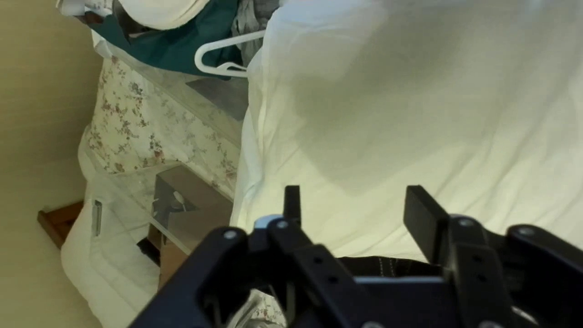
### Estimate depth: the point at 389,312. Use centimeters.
About 7 cm.

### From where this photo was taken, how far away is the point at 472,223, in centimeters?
About 12 cm.

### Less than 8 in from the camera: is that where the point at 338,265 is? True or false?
True.

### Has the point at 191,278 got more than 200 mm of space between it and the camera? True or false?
False.

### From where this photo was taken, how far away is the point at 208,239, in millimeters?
About 114 mm.

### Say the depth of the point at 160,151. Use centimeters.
About 109 cm.

